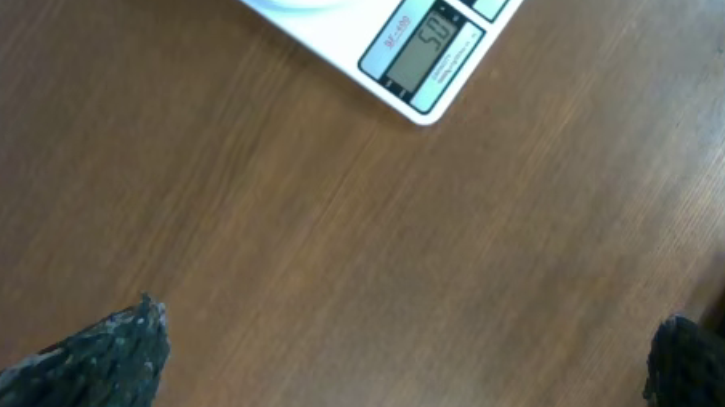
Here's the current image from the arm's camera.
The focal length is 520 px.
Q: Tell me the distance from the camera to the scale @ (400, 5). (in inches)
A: Approximately 13.0 inches.
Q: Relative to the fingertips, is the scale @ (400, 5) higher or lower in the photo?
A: In the photo, the scale @ (400, 5) appears higher than the fingertips.
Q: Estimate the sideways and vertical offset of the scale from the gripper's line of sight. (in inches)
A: Slide 0.4 inches to the left and 0.5 inches up.
